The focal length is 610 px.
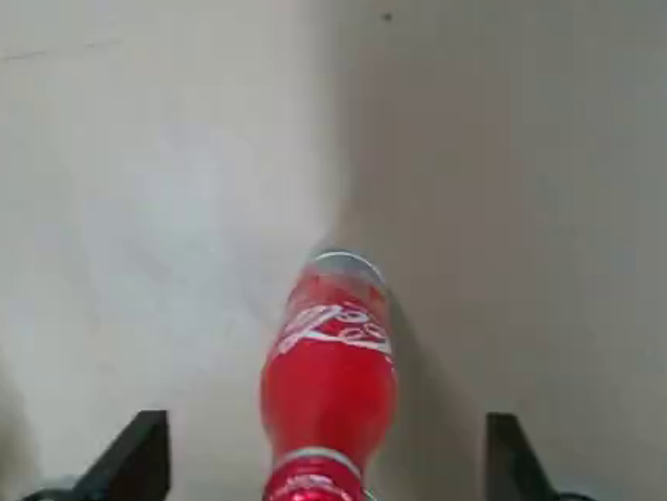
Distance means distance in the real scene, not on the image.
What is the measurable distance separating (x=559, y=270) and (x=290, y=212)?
0.488 feet

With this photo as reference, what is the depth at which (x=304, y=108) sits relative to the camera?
309 millimetres

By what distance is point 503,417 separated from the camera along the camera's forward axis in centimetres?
13.8

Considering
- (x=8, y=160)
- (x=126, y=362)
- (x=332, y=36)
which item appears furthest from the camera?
(x=126, y=362)

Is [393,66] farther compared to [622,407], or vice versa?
[622,407]

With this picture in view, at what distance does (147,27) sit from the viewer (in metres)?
0.303

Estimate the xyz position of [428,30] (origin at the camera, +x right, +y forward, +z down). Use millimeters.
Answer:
(47, 296, -109)

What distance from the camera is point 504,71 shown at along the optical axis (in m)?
0.299

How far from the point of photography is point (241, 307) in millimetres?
340

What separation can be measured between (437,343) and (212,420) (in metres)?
0.139

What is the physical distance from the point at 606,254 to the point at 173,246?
234mm

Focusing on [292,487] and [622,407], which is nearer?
[292,487]

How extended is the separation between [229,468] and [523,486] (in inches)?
11.44

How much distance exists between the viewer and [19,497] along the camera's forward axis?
0.382 meters

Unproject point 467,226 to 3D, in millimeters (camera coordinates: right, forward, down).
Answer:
(72, 321, -13)

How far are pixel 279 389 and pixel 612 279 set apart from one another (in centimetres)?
20.7

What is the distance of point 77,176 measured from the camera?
0.326 meters

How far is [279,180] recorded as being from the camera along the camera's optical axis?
1.050 ft

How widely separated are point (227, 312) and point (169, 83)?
12.6cm

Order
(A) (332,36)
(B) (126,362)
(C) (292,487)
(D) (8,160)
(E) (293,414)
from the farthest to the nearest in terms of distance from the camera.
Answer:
1. (B) (126,362)
2. (D) (8,160)
3. (A) (332,36)
4. (E) (293,414)
5. (C) (292,487)

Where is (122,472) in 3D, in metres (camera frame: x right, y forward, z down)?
(-0.040, 0.119, 0.042)

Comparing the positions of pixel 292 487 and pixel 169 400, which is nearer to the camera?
pixel 292 487

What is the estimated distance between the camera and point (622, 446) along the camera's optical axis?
0.350 m
